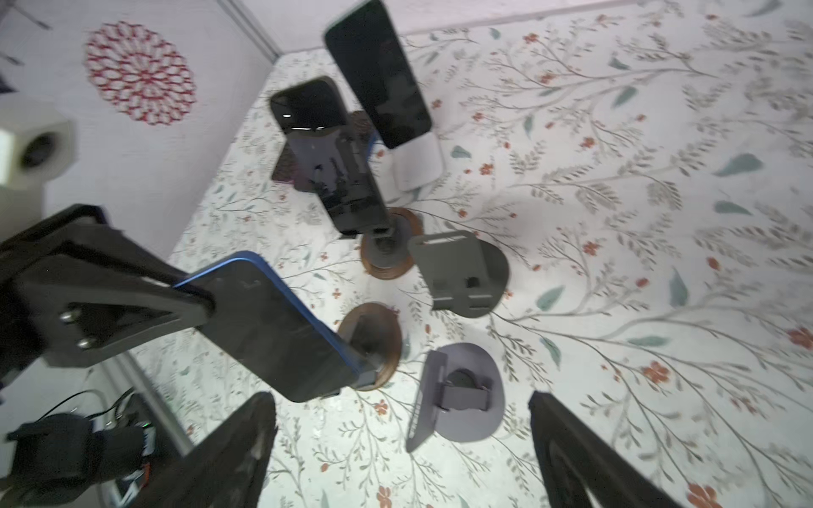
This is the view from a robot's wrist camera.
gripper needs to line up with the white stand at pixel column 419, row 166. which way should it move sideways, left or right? right
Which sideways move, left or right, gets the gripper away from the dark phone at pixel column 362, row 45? right
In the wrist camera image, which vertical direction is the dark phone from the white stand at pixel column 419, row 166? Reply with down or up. up
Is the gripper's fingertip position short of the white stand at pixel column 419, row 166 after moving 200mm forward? yes
